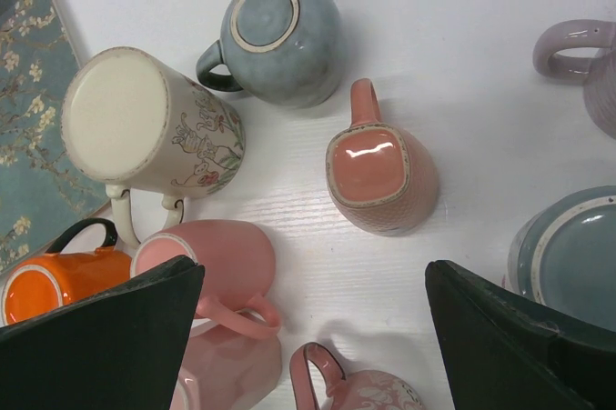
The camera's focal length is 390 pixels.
Input: Tracing a straight line with your finger from the orange mug at column 55, row 279 toward the cream mug at column 152, row 132, do you move left or right?
1: left
2: right
Output: 2
Input: If you crop this photo a little at a time from the bottom edge, which of the pink faceted mug at column 379, row 165 or the orange mug at column 55, row 279 gets cut off first?
1: the pink faceted mug
2: the orange mug
Output: 2
Input: In a horizontally flipped copy of this photo, which side of the cream mug at column 152, row 132 would the pink faceted mug at column 379, row 165 be on: right or left?
1: right
2: left
Output: 2
Input: If this photo were flipped top to bottom, which half would the orange mug at column 55, row 279 appear in, right or left?
1: right
2: left
Output: 2
Input: If a waterline drawn on the image rose steadily from its bottom edge, which of the orange mug at column 55, row 279 or the cream mug at column 152, row 132 would it reach first?
1: the orange mug
2: the cream mug
Output: 1
